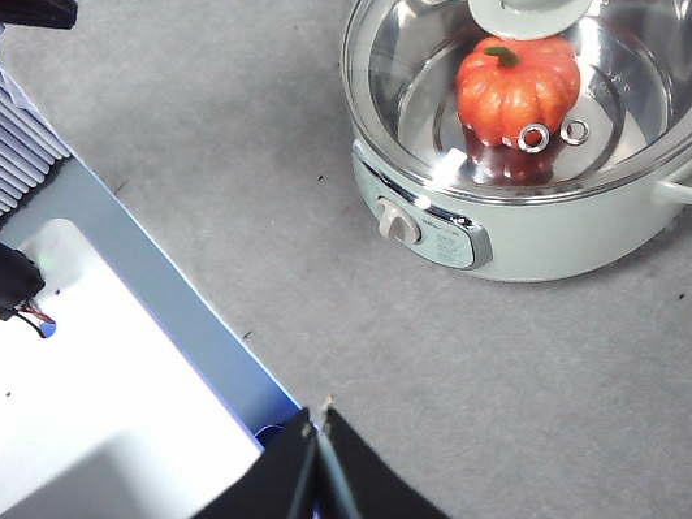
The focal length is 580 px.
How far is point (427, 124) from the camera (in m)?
0.472
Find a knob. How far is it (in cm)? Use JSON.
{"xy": [398, 225], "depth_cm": 39.3}
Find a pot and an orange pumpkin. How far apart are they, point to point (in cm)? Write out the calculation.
Pot: pixel (507, 213), depth ≈ 33.5 cm
Orange pumpkin: pixel (513, 83), depth ≈ 38.6 cm
Gap across the image ≈ 9.6 cm
Depth gap = 38.6 − 33.5 = 5.1 cm
Straight-line distance = √(gap across the image² + depth gap²) = √(9.6² + 5.1²) = 10.9 cm
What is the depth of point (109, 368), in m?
0.516
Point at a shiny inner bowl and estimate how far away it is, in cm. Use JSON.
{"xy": [647, 51], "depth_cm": 41.3}
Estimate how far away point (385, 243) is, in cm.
48.9
